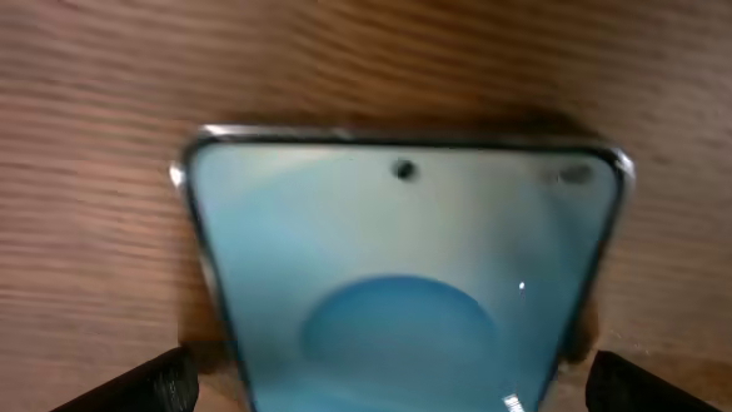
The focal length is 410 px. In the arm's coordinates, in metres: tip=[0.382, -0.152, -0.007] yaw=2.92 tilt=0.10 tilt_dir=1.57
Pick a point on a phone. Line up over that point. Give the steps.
Phone: at (402, 248)
Where the gripper would land: (394, 370)
Offset right in the picture ≈ 0.001 m
Offset up in the picture ≈ 0.036 m
Picture right, in the arm's axes = (cos(yaw), sin(yaw)) = (cos(2.92), sin(2.92)) = (-0.976, 0.220)
Picture up, in the arm's axes = (-sin(yaw), cos(yaw)) = (-0.220, -0.976)
Move = offset right · picture right + offset up · picture up = 0.001 · (-0.976, 0.220) + 0.036 · (-0.220, -0.976) = (-0.009, -0.035) m
Target = tip + move = (0.382, -0.152) + (-0.009, -0.035) = (0.373, -0.187) m
Length of the move = √((-0.009)² + (-0.035)²) = 0.036 m
Lined up before the move (within 0.02 m)? 0.036 ≥ 0.02, so no
